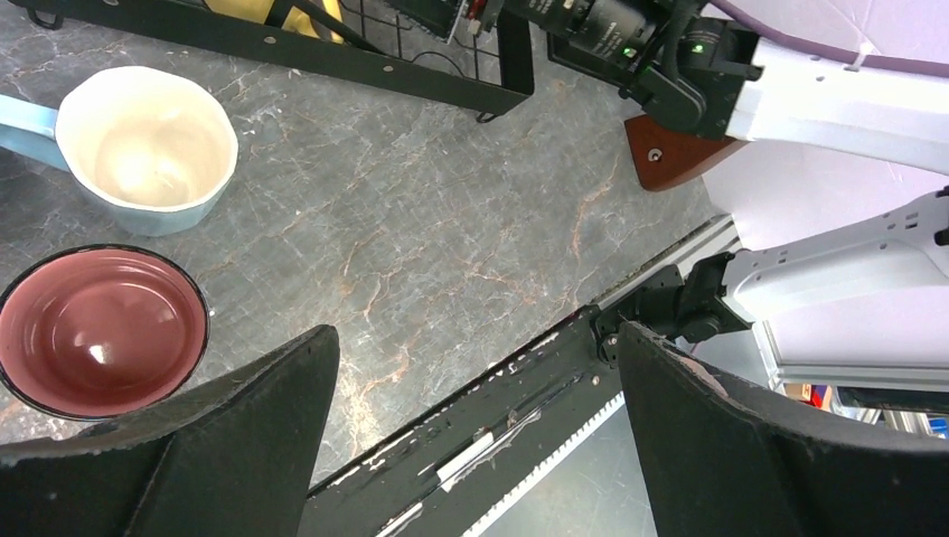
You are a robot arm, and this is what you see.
Horizontal side of the fingertips where the pink cup at 100,333 appears: left
Side of the gripper the light blue cup at 144,151 is on (as seen in the image): left
In this shot, the vertical image direction of the pink cup at 100,333 with respect to the light blue cup at 144,151 is down.
